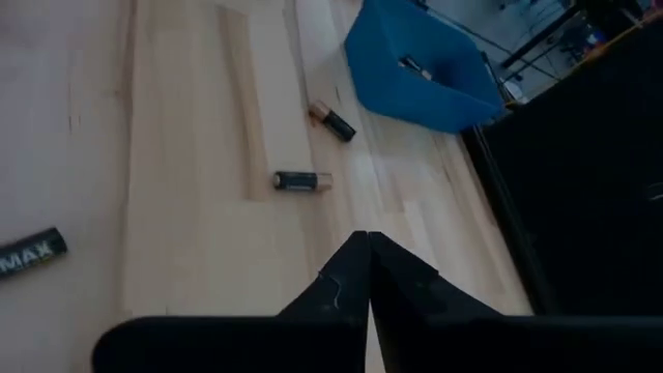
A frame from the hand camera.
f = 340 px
Which one is more distant from the lens: the point at [32, 159] or the point at [358, 103]? Tell me briefly. -> The point at [358, 103], I'd say.
Can you tell how far the point at [395, 73] is from the camera? Tell me briefly. -> 32.1 centimetres from the camera.
is the camera less than 11 centimetres away from the point at [67, 259]
Yes or no? -> no
Which is further into the scene, the point at [173, 269] or the point at [207, 155]? Tell me briefly. -> The more distant is the point at [207, 155].
Range to the point at [180, 119]? Tell me briefly. -> Maybe 23.9 centimetres.
What is the direct line distance between the point at [32, 159] and the point at [173, 269]? Tell me briefly. -> About 9.6 centimetres.
